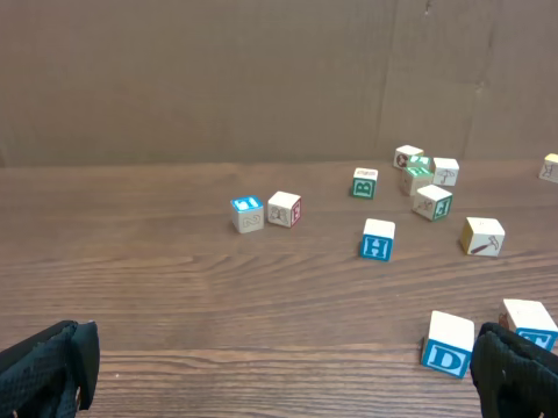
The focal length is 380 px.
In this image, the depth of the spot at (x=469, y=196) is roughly 513 mm.
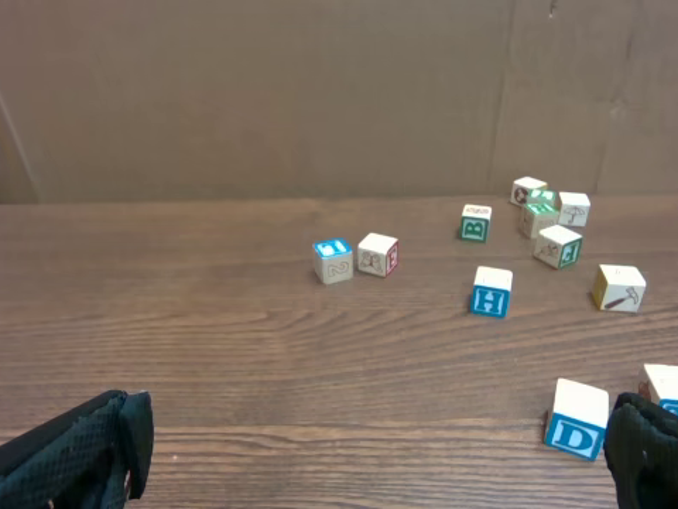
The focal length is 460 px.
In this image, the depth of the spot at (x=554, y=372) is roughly 323 mm.
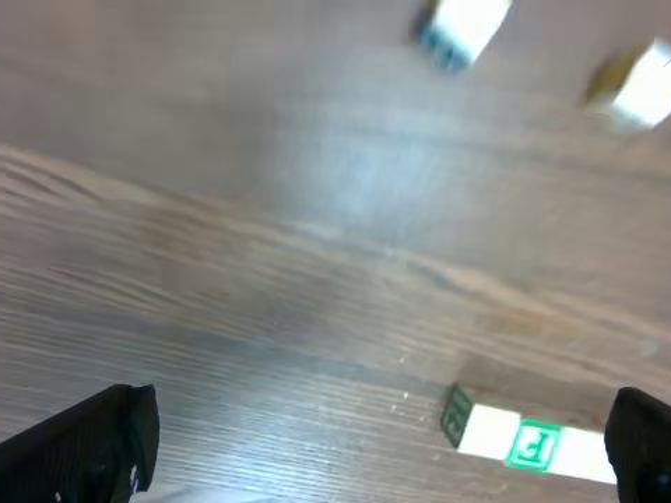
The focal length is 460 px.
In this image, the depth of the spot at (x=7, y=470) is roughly 65 mm.
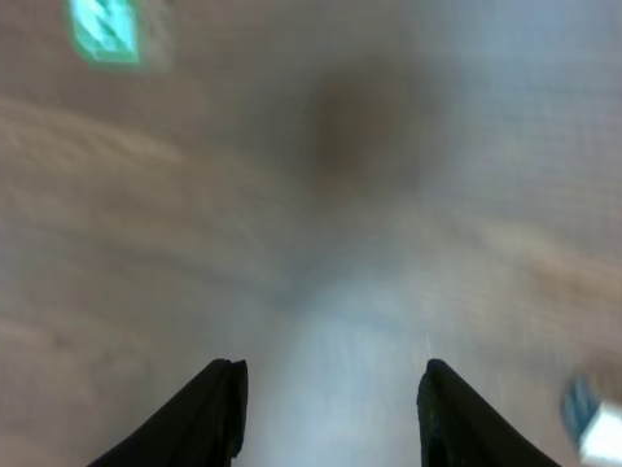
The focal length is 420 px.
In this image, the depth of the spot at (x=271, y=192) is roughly 230 mm.
